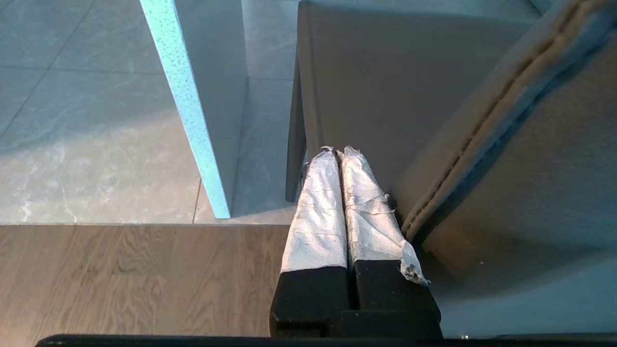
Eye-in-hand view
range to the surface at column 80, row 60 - 119 cm
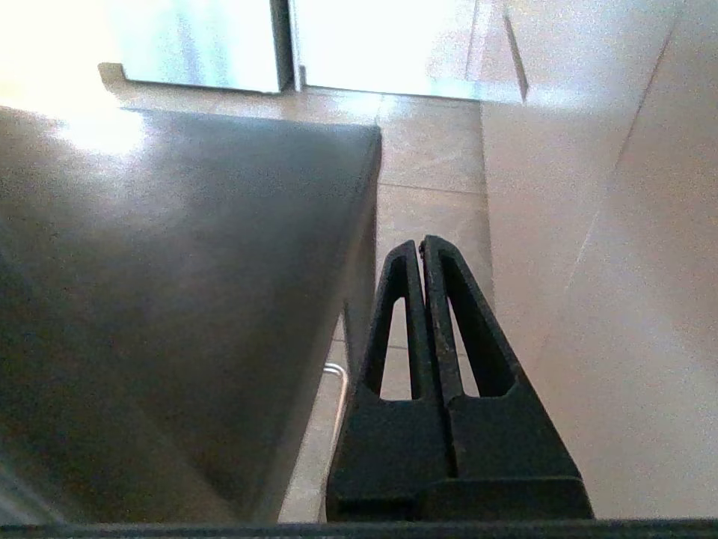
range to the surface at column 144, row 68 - 186 cm
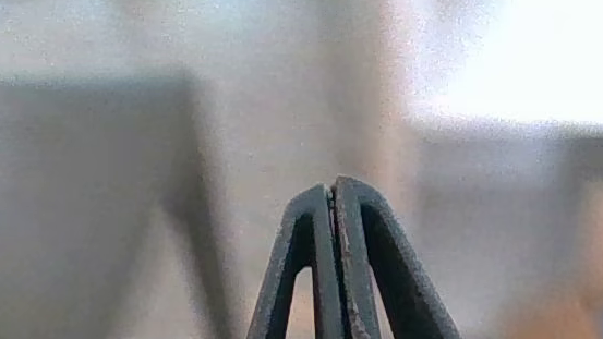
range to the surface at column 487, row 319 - 93 cm
